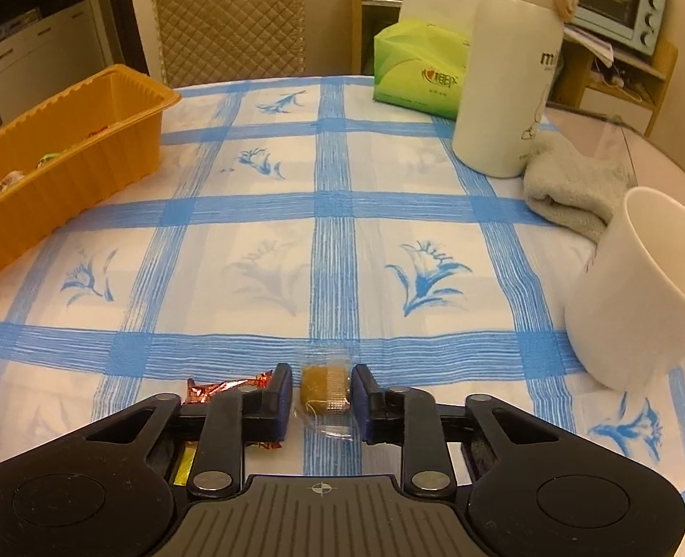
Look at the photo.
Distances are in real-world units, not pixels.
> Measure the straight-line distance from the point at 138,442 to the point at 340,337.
My estimate is 132 mm.
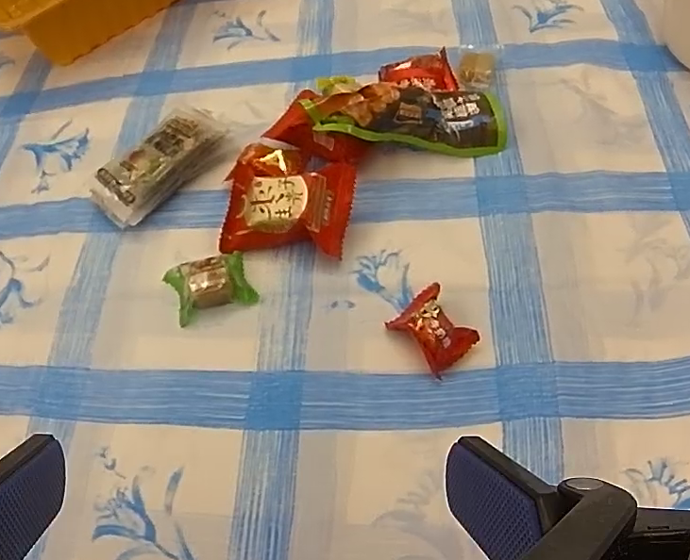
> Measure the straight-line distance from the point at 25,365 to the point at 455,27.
My estimate is 350 mm.
